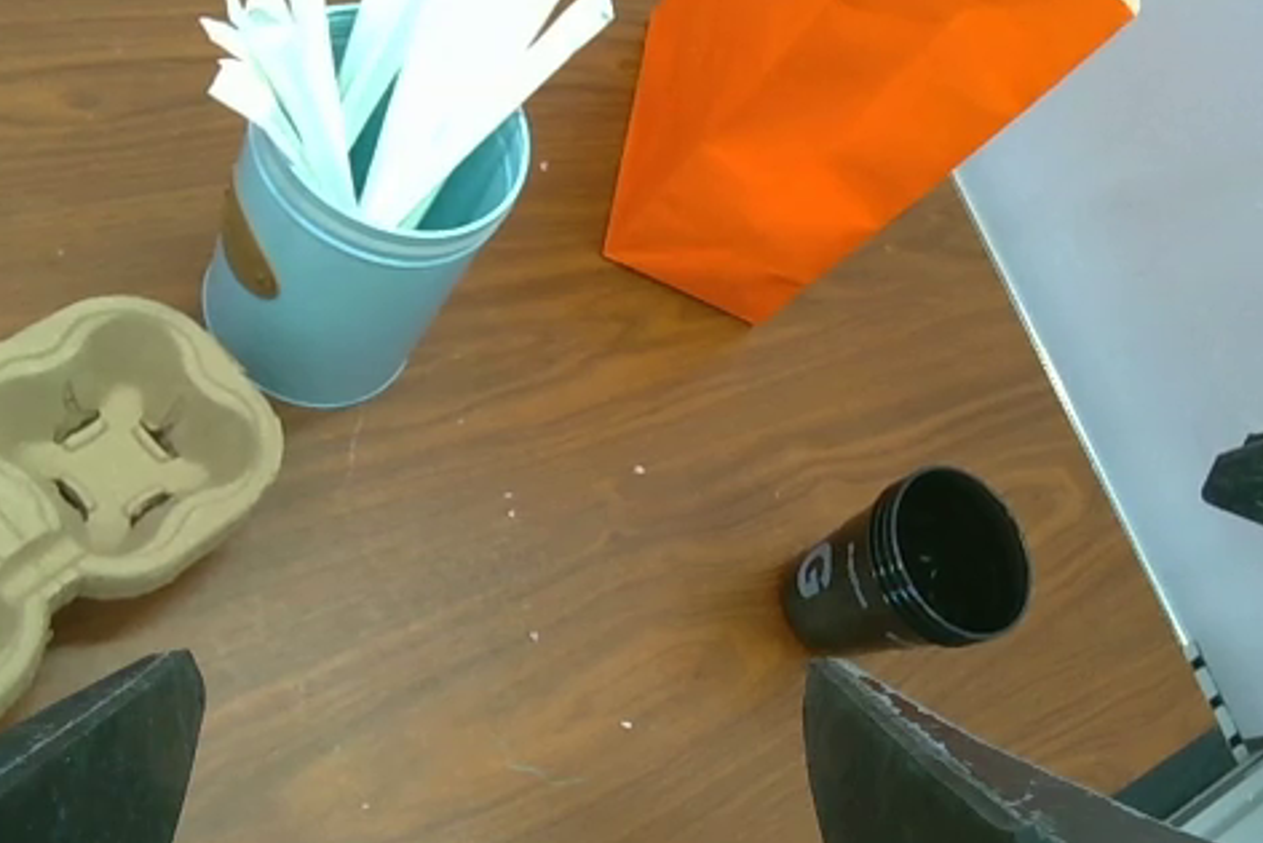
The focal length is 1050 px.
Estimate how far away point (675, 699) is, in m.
0.542
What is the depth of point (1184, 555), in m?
0.772
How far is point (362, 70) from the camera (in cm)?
40.9
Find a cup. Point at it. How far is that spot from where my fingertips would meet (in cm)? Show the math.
Where the fingertips would meet: pixel (497, 679), depth ≈ 14.8 cm
Cup: pixel (945, 592), depth ≈ 55.1 cm
Forward = object depth - fingertip depth = 55.1 - 14.8 = 40.3 cm
Right of the fingertips ≈ 21.5 cm
Down from the fingertips ≈ 2.1 cm
Straight-line distance = √(forward² + right² + down²) = √(40.3² + 21.5² + 2.1²) = 45.7 cm
